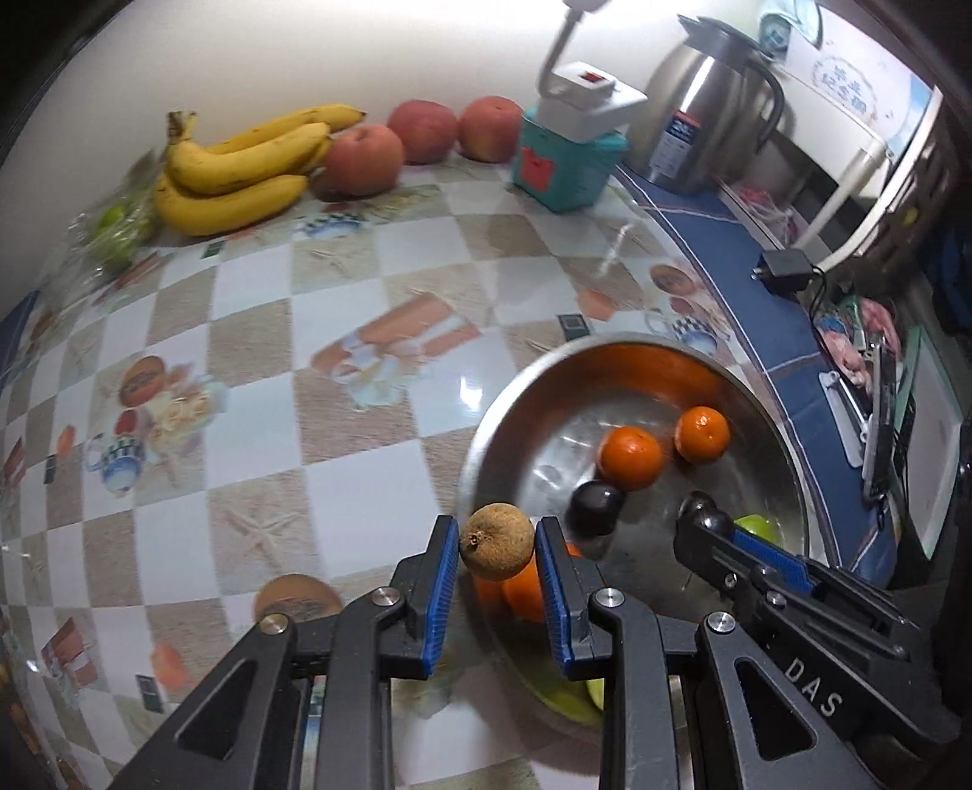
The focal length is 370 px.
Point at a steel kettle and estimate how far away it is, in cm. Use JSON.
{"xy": [673, 138], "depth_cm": 31.5}
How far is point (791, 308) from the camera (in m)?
0.336
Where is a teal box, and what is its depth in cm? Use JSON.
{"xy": [565, 174], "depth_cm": 26.4}
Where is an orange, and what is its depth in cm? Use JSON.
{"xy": [629, 456], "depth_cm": 18.4}
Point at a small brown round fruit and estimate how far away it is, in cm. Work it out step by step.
Location: (497, 533)
Edges: (496, 503), (496, 581)
Apparent size = 581 − 503 = 78 px
Actual size ≈ 2.6 cm
Distance = focal length × actual size / apparent size = 370 × 2.6 / 78 = 12.3 cm
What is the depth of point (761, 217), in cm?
40.5
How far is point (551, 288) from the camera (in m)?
0.257
